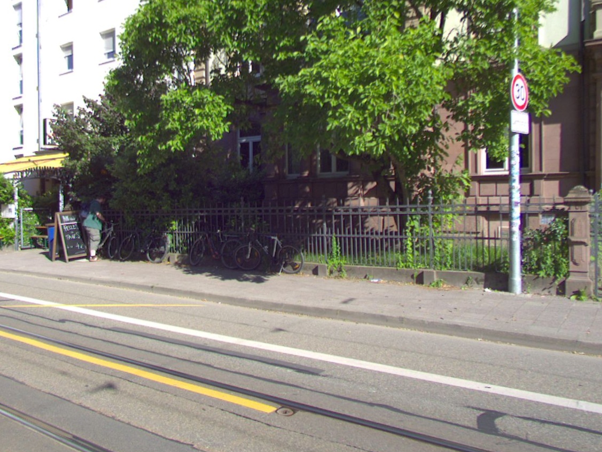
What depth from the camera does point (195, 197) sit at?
14192 millimetres

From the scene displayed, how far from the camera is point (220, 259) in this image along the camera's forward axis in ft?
41.6

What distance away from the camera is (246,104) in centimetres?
1225

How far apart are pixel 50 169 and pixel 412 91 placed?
14734mm

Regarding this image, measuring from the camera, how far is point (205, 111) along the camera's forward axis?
412 inches

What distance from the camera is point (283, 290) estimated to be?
9911mm

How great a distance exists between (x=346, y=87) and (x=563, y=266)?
4490 mm

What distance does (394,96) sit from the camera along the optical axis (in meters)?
8.25

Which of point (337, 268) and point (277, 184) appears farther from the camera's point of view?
point (277, 184)

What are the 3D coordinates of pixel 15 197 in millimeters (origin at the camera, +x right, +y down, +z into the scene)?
(-9840, -934, 17118)

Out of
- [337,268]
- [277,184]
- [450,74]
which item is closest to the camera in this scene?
[450,74]

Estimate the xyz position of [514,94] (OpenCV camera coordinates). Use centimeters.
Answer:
(339, -208, 923)

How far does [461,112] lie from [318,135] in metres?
3.02

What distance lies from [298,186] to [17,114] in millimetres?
19675

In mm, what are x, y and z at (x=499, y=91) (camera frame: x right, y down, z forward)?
(3323, -2245, 9674)

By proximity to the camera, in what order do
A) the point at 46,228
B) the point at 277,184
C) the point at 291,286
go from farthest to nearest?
the point at 46,228, the point at 277,184, the point at 291,286

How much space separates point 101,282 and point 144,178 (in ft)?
11.7

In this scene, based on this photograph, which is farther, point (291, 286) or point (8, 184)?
point (8, 184)

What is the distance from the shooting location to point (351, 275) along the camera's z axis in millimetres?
11071

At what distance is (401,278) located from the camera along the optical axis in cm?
1053

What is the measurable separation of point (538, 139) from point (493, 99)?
6091mm

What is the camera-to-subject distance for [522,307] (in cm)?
838

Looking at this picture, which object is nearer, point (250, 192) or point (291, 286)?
point (291, 286)
